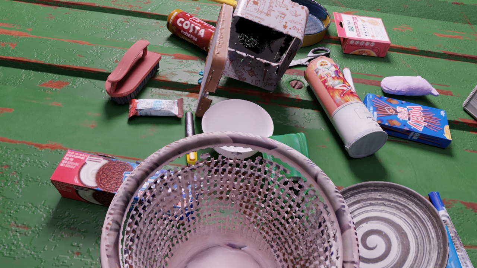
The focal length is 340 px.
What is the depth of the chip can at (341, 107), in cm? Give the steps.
Opposite edges: (309, 62), (375, 152)
Physical size across the line of sight ≈ 21.4 cm
Apparent size = √((375 − 309)² + (152 − 62)²) = 112 px
Depth = focal length × physical size ÷ apparent size = 340 × 21.4 ÷ 112 = 65.0 cm
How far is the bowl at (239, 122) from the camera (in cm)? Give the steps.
Opposite edges: (201, 129), (273, 129)
Physical size across the line of sight ≈ 12.2 cm
Apparent size = 273 − 201 = 72 px
Depth = focal length × physical size ÷ apparent size = 340 × 12.2 ÷ 72 = 57.6 cm
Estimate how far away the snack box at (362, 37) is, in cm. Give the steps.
Opposite edges: (337, 32), (389, 38)
Physical size across the line of sight ≈ 12.9 cm
Apparent size = √((389 − 337)² + (38 − 32)²) = 52 px
Depth = focal length × physical size ÷ apparent size = 340 × 12.9 ÷ 52 = 84.3 cm
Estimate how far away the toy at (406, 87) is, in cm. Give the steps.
Opposite edges: (380, 86), (433, 87)
Physical size across the line of sight ≈ 11.3 cm
Apparent size = √((433 − 380)² + (87 − 86)²) = 53 px
Depth = focal length × physical size ÷ apparent size = 340 × 11.3 ÷ 53 = 72.5 cm
